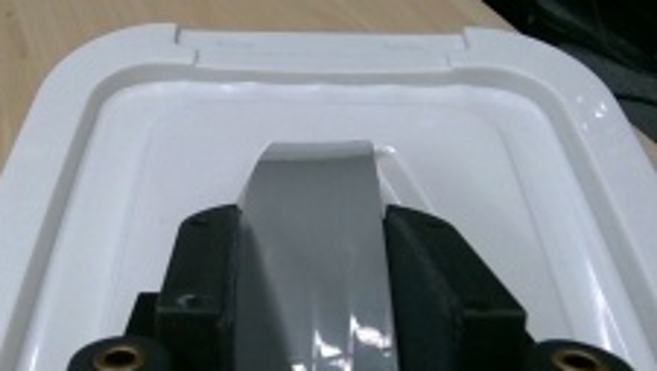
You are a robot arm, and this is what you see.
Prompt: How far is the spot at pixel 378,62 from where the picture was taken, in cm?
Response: Close to 20.0 centimetres.

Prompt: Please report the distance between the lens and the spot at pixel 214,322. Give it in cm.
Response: Close to 7.0 centimetres.

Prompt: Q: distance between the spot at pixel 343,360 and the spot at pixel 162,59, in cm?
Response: I'd say 13.2 centimetres.

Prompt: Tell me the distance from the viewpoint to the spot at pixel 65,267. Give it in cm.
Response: About 14.0 centimetres.

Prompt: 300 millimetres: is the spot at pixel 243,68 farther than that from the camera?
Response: no

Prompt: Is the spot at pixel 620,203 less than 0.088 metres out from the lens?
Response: no

